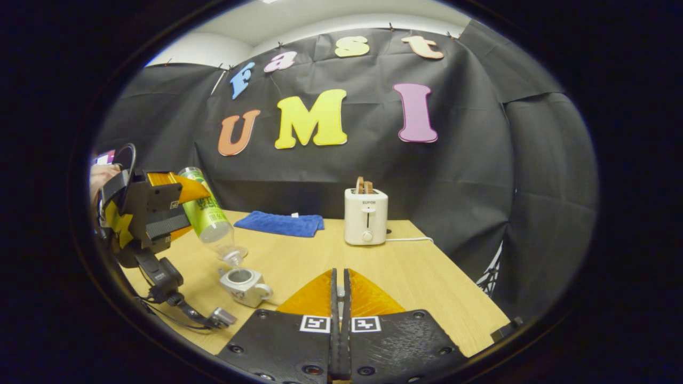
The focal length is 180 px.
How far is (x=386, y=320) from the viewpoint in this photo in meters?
0.066

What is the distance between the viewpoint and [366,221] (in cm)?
48.8

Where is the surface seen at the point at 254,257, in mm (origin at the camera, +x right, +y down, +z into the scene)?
(-225, 149, 411)

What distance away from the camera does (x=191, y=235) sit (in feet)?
1.610

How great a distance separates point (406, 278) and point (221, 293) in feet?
1.232

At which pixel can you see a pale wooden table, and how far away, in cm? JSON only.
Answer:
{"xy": [320, 261], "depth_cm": 41.8}

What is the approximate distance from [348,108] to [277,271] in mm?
740

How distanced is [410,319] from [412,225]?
0.697 meters

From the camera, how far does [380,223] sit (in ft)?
1.611

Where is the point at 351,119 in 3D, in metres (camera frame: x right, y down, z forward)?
(0.053, -0.430, 0.656)

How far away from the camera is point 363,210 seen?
47.9cm

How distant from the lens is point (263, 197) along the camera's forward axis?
0.863 m

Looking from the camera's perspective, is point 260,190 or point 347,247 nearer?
point 347,247

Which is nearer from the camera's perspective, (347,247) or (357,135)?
(347,247)

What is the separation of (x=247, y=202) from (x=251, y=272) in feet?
2.556

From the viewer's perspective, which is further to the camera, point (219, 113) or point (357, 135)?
point (219, 113)

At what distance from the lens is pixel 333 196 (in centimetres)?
76.9

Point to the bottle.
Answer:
[211, 218]

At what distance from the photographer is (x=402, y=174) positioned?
667 mm
